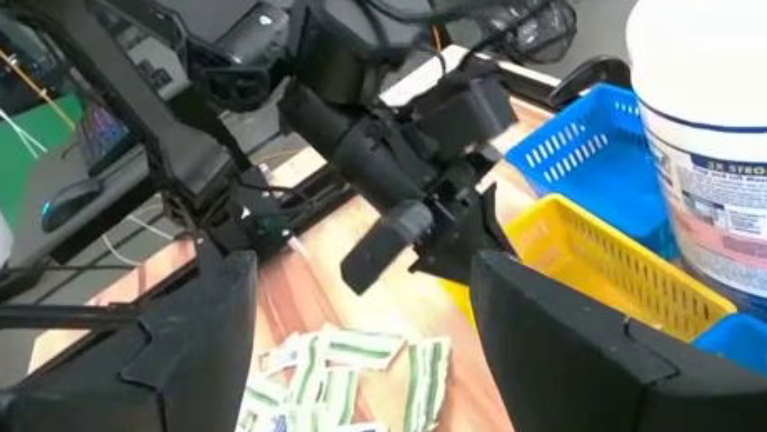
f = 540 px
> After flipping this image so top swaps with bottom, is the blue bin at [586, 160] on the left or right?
right
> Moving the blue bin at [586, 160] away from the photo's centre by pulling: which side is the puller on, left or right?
right
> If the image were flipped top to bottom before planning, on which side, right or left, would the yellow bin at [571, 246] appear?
right
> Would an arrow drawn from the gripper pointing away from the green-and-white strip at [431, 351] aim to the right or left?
left
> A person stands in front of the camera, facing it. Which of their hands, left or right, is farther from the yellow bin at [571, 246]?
right
